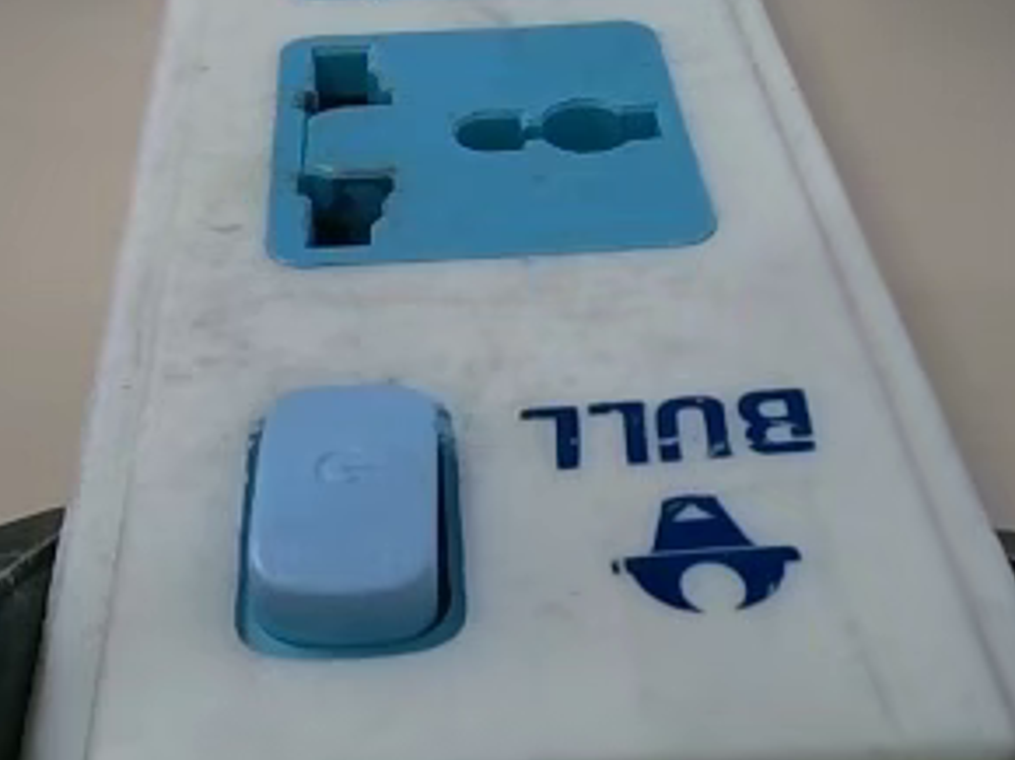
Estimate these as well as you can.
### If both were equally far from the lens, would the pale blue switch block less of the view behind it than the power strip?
yes

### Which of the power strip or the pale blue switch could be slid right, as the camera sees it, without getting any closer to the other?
the power strip

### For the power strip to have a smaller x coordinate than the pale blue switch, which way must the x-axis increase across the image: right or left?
left

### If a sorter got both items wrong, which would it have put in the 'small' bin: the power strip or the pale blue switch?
the power strip

